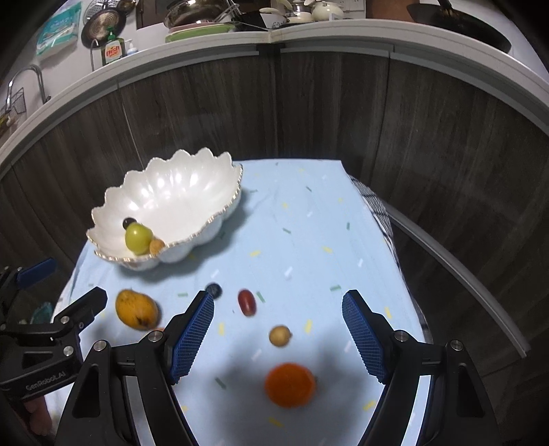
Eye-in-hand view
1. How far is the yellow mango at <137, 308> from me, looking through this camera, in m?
0.195 metres.
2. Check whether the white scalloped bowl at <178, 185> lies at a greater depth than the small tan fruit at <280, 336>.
Yes.
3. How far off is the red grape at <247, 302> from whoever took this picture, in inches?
8.9 inches.
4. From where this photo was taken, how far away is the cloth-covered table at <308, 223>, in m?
0.321 metres.
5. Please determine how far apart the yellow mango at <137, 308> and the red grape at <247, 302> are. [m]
0.133 metres.
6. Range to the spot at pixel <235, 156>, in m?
0.632 metres.
